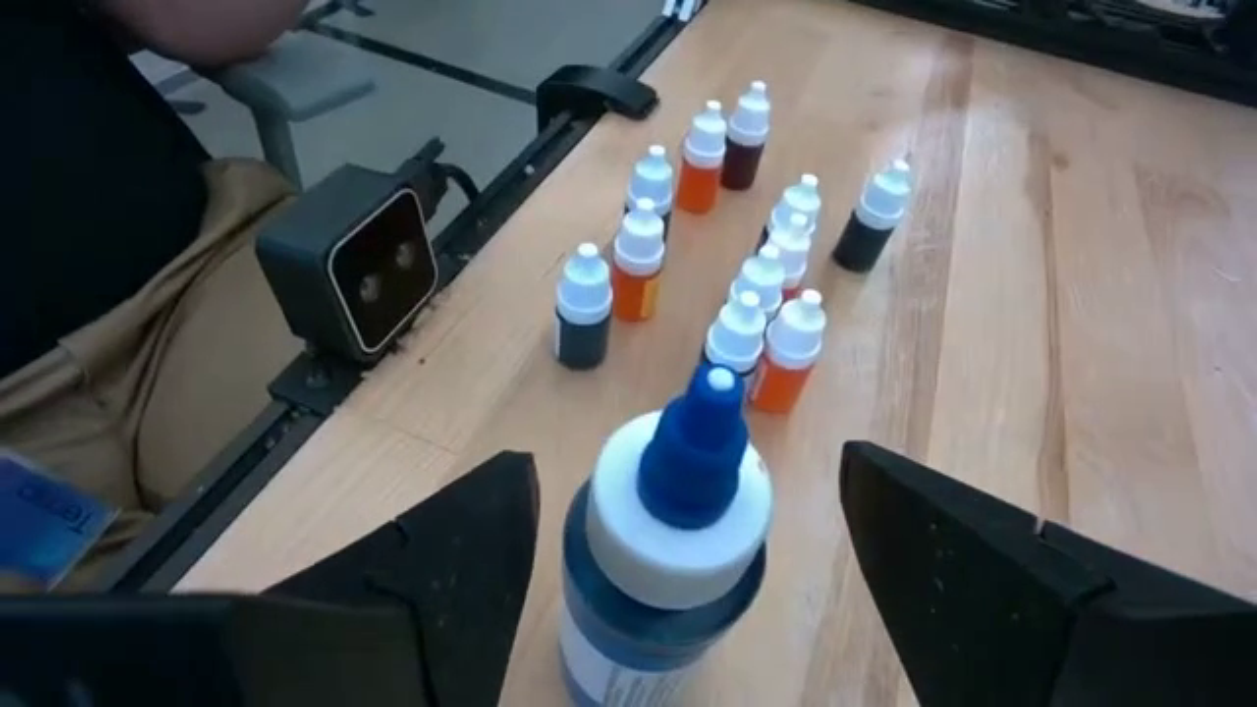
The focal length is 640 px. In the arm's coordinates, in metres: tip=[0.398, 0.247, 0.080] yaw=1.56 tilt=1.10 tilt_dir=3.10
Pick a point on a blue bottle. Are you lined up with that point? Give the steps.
Blue bottle: pixel (664, 541)
Where the gripper would land if lowered vertically: (650, 636)
Offset right in the image ≈ -0.006 m, after correcting for the viewing angle (in raw pixels, the point is right of the landing spot)
Offset up in the image ≈ -0.020 m, after correcting for the viewing angle (in raw pixels, the point is above the landing spot)
Image right, in the arm's axes = (cos(yaw), sin(yaw)) = (cos(1.56), sin(1.56)) = (0.011, 1.000)
Image up, in the arm's axes = (-sin(yaw), cos(yaw)) = (-1.000, 0.011)
Move = offset right × image right + offset up × image up = -0.006 × (0.011, 1.000) + (-0.020) × (-1.000, 0.011) = (0.020, -0.006) m
Target = tip + move = (0.398, 0.247) + (0.020, -0.006) = (0.418, 0.241) m
Length of the move = √(0.020² + (-0.006)²) = 0.021 m
Lined up (within 0.02 m)? 0.021 ≥ 0.02, so no
